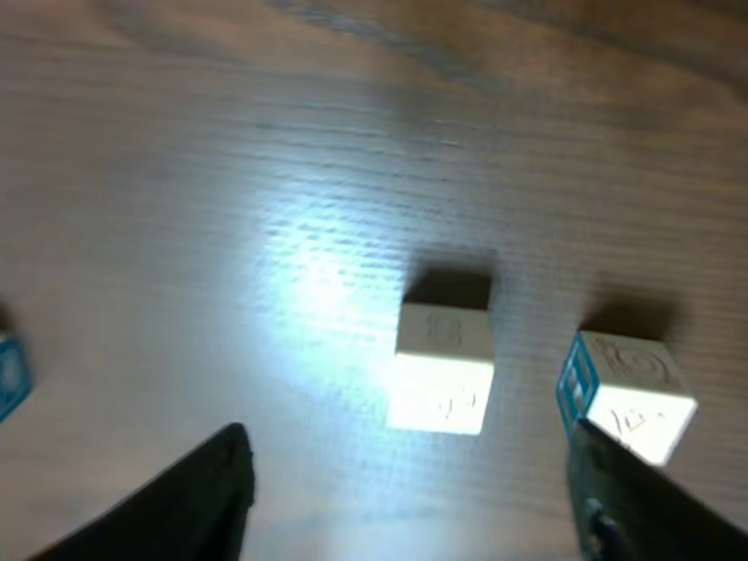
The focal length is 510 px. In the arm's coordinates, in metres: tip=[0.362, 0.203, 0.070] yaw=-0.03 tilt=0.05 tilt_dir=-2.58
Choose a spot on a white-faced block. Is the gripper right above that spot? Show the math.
White-faced block: pixel (620, 384)
Where the gripper would land: (411, 273)
Offset right in the image ≈ 0.065 m
Offset up in the image ≈ -0.023 m
Image right, in the arm's axes = (cos(yaw), sin(yaw)) = (cos(-0.03), sin(-0.03)) = (1.000, -0.030)
Image up, in the arm's axes = (-sin(yaw), cos(yaw)) = (0.030, 1.000)
Move = offset right × image right + offset up × image up = 0.065 × (1.000, -0.030) + (-0.023) × (0.030, 1.000) = (0.064, -0.025) m
Target = tip + move = (0.362, 0.203) + (0.064, -0.025) = (0.426, 0.178) m
Length of the move = √(0.064² + (-0.025)²) = 0.069 m
Lined up (within 0.02 m)? 0.069 ≥ 0.02, so no
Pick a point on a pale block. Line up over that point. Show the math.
Pale block: pixel (444, 352)
Where the gripper would land: (411, 273)
Offset right in the image ≈ 0.011 m
Offset up in the image ≈ -0.015 m
Image right, in the arm's axes = (cos(yaw), sin(yaw)) = (cos(-0.03), sin(-0.03)) = (1.000, -0.030)
Image up, in the arm's axes = (-sin(yaw), cos(yaw)) = (0.030, 1.000)
Move = offset right × image right + offset up × image up = 0.011 × (1.000, -0.030) + (-0.015) × (0.030, 1.000) = (0.011, -0.015) m
Target = tip + move = (0.362, 0.203) + (0.011, -0.015) = (0.373, 0.188) m
Length of the move = √(0.011² + (-0.015)²) = 0.019 m
Lined up to begin with (within 0.02 m)? 0.019 < 0.02, so yes
